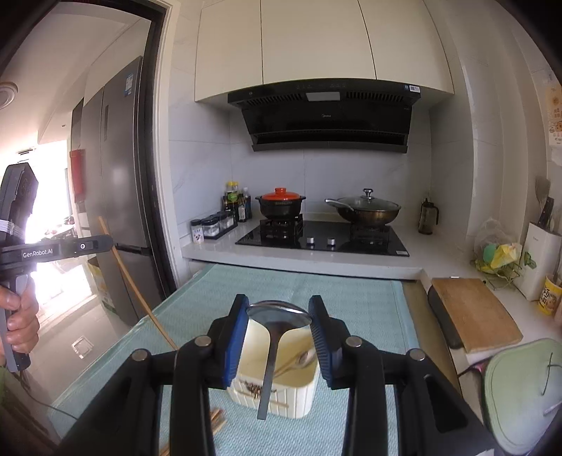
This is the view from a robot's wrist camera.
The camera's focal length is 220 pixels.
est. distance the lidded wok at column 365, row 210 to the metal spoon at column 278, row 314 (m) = 0.806
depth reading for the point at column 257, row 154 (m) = 1.265
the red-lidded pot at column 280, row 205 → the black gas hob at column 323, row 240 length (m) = 0.255
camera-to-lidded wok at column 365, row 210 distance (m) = 0.819
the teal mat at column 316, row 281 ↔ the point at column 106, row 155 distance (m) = 1.295
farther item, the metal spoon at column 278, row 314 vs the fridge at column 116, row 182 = fridge
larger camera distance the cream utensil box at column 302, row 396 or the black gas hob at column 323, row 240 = black gas hob
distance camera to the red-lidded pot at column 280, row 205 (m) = 0.992
